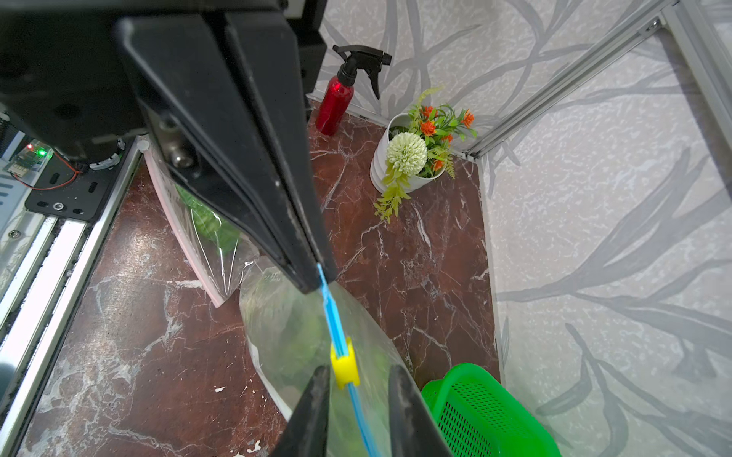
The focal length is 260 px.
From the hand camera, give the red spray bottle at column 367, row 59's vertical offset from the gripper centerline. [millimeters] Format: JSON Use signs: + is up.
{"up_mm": 132}
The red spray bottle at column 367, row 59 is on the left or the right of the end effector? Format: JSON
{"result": "right"}
